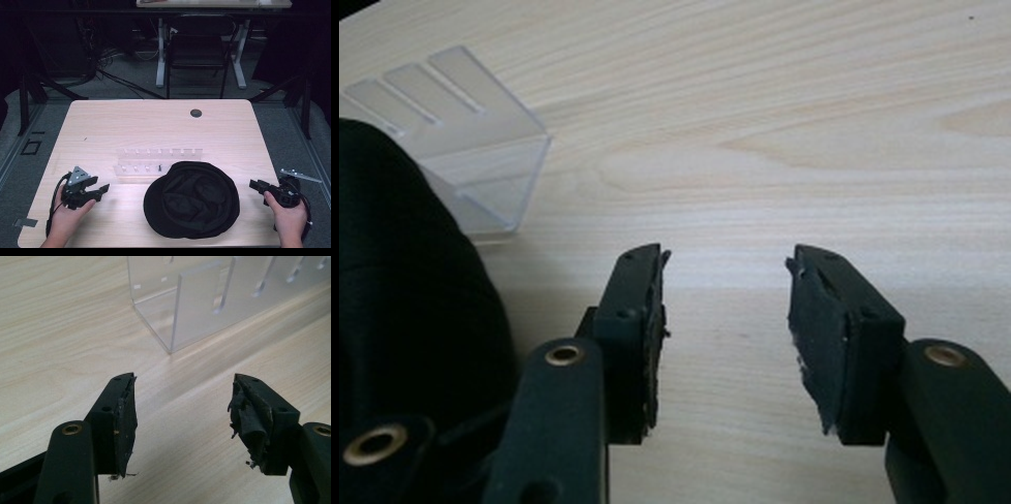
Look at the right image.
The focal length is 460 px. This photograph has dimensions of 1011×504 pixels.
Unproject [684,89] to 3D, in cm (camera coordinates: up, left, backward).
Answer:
(8.4, -0.5, -23.5)

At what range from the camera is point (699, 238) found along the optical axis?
18.8cm

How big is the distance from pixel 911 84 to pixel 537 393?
18.0cm

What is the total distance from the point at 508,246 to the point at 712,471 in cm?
15.6

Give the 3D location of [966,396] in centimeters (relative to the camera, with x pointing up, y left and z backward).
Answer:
(-2.0, -4.0, -6.1)

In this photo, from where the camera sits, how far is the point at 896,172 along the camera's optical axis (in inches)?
6.39

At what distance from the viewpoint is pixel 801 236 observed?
0.551ft

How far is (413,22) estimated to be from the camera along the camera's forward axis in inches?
18.91

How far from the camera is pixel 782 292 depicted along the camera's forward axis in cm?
16.1

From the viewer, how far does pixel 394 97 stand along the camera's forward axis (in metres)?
0.263

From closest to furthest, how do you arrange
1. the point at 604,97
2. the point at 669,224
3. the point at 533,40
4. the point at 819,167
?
the point at 819,167 → the point at 669,224 → the point at 604,97 → the point at 533,40

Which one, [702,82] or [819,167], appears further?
[702,82]

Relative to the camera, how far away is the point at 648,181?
0.709 ft

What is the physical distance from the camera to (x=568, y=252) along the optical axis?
0.715ft

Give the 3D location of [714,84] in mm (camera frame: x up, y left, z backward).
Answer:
(83, -20, -227)

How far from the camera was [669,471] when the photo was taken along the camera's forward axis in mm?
149

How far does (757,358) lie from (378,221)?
0.133 meters

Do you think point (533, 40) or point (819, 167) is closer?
point (819, 167)

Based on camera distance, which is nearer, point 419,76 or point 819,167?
point 819,167

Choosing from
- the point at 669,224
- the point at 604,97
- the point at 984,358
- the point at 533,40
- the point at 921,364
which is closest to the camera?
the point at 921,364

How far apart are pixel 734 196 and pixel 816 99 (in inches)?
2.18

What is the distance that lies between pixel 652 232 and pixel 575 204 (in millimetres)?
53

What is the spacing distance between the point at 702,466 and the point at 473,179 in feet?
0.730
